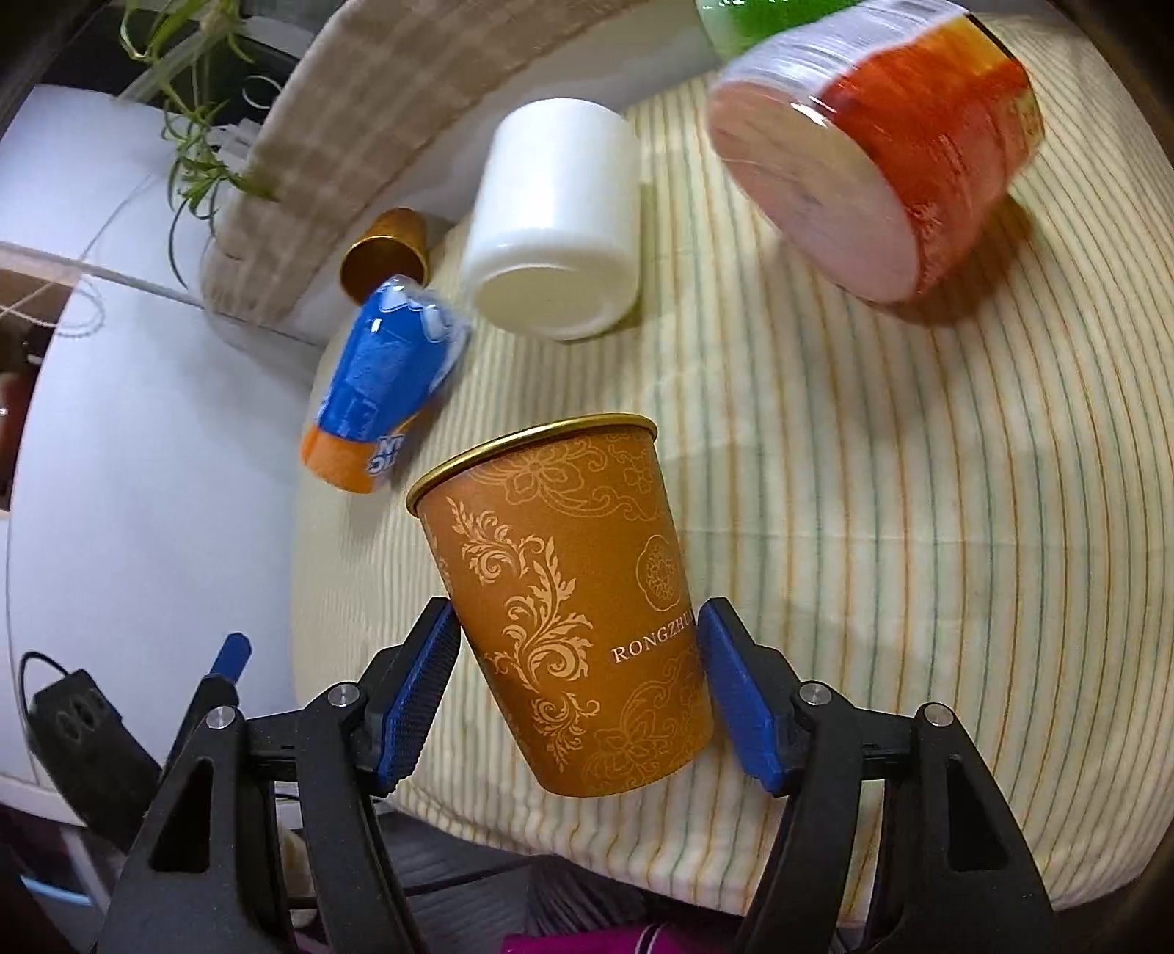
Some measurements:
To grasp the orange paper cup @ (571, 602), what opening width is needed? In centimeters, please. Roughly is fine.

approx. 5 centimeters

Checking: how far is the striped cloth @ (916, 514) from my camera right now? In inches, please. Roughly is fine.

approx. 4 inches

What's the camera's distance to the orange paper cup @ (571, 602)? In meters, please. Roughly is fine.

approx. 0.09 meters

